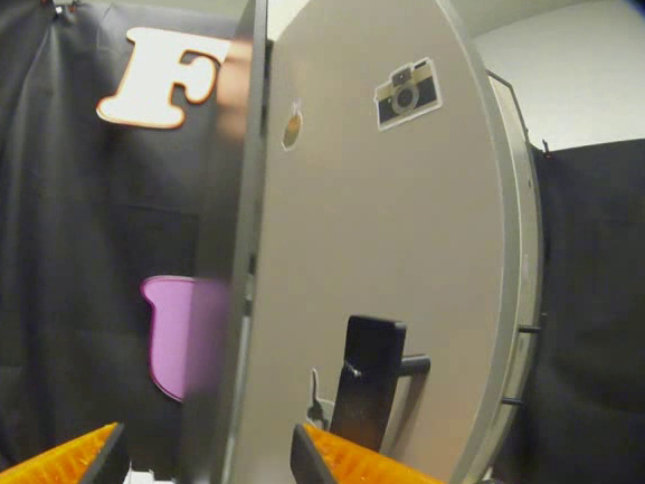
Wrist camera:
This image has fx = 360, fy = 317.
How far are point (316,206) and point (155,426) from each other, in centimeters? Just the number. 58.5
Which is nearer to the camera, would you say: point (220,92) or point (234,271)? point (234,271)
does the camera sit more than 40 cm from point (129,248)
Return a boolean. True
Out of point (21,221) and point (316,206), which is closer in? point (316,206)
